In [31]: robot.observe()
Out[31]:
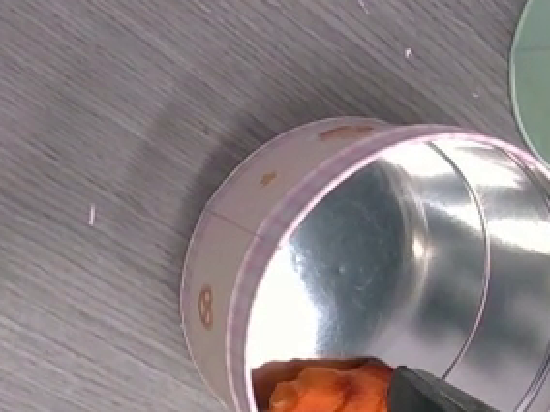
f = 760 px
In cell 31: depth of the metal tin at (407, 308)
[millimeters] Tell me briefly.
Estimated at 333 mm.
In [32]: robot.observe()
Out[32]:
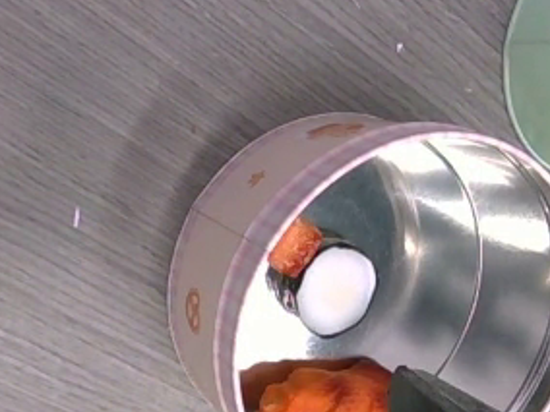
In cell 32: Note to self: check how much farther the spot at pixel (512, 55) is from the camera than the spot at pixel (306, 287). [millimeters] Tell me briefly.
Approximately 43 mm.
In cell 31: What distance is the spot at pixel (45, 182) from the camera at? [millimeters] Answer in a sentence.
The spot at pixel (45, 182) sits about 262 mm away.
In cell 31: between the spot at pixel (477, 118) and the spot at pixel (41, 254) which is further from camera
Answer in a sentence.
The farther one is the spot at pixel (477, 118).
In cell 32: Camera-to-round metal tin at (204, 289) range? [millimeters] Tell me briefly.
Close to 246 mm.
